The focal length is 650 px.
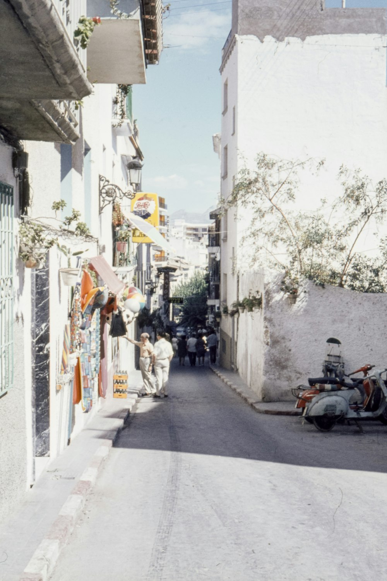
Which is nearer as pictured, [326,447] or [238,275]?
[326,447]

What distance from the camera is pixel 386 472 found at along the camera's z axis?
9375 millimetres

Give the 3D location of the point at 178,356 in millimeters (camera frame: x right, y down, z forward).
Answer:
(-842, 3752, 36812)

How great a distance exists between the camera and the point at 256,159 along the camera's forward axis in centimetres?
1969

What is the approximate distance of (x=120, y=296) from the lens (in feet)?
49.9

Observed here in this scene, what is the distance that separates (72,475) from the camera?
8820mm

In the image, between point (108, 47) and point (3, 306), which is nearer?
point (3, 306)

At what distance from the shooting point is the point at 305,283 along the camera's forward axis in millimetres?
16891

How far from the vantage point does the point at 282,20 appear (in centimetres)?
2677

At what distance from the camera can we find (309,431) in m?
13.2

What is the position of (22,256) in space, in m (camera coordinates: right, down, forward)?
(-1.92, -0.38, 7.33)

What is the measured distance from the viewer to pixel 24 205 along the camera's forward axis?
7707 mm

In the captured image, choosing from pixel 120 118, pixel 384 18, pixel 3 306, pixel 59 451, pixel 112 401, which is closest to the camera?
pixel 3 306

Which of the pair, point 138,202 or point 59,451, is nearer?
point 59,451

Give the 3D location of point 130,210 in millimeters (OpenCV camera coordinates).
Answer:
(-2387, -3019, 24719)

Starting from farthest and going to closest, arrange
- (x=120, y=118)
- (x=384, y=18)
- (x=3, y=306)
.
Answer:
(x=384, y=18), (x=120, y=118), (x=3, y=306)

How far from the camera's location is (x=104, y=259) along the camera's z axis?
42.6 ft

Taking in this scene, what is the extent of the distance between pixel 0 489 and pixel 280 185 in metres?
14.8

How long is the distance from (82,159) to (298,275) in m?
6.76

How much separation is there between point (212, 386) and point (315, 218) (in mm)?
7528

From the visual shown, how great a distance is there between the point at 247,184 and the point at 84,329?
30.1 feet

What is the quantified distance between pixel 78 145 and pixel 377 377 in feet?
25.2

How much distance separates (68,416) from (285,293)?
7.96 meters
